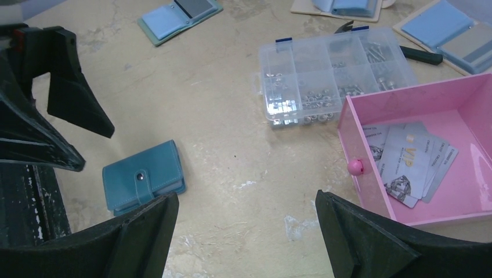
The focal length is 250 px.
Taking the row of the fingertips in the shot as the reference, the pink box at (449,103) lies above it.
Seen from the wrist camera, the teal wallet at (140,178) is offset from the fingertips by 5.6 inches left.
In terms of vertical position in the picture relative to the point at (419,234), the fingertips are further up.
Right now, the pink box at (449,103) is 13.1 inches from the gripper tips.
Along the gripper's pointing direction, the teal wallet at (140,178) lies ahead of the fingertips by 5.3 inches.
